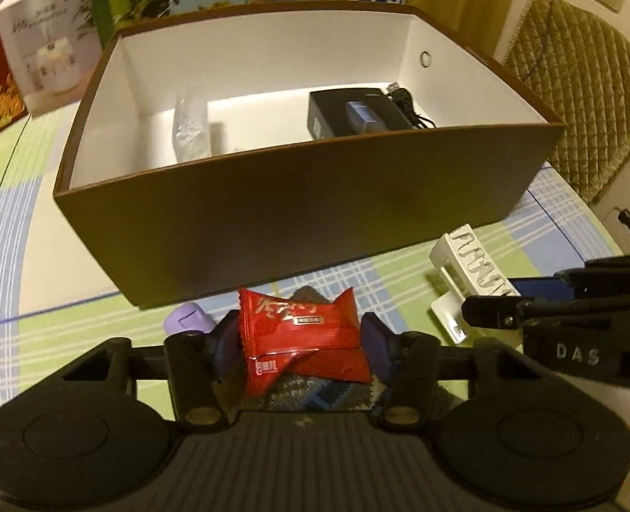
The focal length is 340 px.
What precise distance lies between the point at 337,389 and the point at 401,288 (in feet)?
0.377

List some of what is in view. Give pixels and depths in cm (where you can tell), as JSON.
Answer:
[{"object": "black case", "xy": [352, 115], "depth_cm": 28.6}, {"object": "brown box", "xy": [312, 206], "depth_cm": 18.6}, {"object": "white slotted rack", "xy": [471, 266], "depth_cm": 19.5}, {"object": "red candy wrapper", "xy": [303, 341], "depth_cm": 13.9}, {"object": "coiled black cable", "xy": [408, 106]}, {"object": "clear plastic bag", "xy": [191, 128]}]

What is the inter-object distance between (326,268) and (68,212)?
0.588 ft

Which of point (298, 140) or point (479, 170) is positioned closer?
point (479, 170)

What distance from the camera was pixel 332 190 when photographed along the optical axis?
179 millimetres

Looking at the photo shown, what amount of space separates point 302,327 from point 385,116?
0.746ft

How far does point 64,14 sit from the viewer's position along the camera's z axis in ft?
0.810

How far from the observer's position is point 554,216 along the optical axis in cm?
31.1

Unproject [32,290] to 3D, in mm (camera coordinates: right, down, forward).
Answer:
(-236, 33, 212)

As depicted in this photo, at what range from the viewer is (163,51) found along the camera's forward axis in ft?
0.921

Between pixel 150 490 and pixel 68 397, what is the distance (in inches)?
1.30

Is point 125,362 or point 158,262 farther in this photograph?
point 158,262

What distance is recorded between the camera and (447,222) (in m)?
0.258

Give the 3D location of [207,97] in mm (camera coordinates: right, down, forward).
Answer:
(-124, -182, 349)

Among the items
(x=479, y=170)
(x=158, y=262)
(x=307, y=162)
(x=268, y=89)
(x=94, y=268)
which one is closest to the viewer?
(x=307, y=162)

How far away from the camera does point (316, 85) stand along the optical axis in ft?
1.257

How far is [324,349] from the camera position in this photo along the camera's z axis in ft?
0.459

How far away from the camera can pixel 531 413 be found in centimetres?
5.5
